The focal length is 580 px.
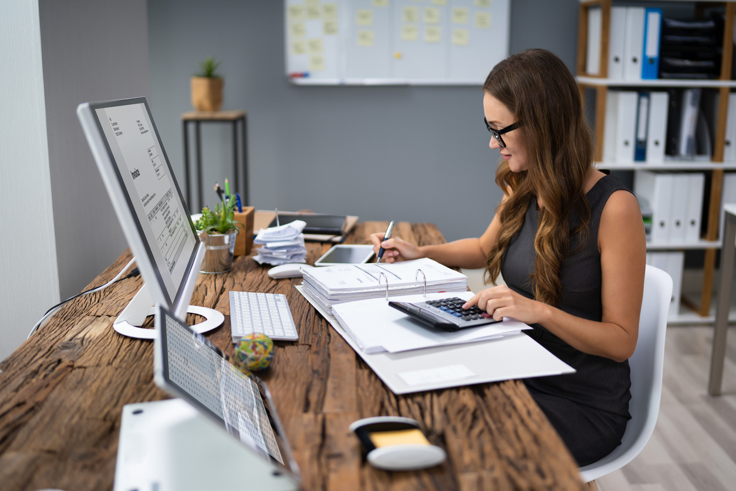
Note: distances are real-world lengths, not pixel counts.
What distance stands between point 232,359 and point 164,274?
0.60 feet

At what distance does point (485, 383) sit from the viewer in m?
0.89

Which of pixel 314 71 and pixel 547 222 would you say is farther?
pixel 314 71

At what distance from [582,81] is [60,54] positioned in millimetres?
2767

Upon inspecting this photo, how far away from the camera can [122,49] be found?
1831 mm

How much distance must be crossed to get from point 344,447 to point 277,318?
0.48 metres

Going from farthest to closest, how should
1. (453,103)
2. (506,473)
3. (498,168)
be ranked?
(453,103) → (498,168) → (506,473)

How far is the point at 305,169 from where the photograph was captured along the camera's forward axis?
3686 millimetres

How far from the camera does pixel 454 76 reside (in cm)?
353

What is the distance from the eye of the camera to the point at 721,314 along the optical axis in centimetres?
239

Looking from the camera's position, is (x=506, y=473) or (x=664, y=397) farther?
(x=664, y=397)

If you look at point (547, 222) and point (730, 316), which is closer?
point (547, 222)

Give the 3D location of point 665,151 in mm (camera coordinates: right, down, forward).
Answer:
(1659, -525, 3246)

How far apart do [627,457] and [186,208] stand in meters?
1.05

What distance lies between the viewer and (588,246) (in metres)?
1.27

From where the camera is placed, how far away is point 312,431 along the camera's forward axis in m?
0.76

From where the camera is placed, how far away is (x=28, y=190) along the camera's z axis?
1.37 meters

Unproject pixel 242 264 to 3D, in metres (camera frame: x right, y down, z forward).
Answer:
(-0.35, 0.05, 1.61)

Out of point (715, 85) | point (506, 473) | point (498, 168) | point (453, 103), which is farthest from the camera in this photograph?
point (453, 103)

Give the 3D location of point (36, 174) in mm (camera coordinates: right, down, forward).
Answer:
(-776, -166, 1365)

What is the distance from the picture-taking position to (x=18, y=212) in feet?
4.54

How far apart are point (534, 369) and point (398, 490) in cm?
36

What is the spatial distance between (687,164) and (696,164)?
5 centimetres
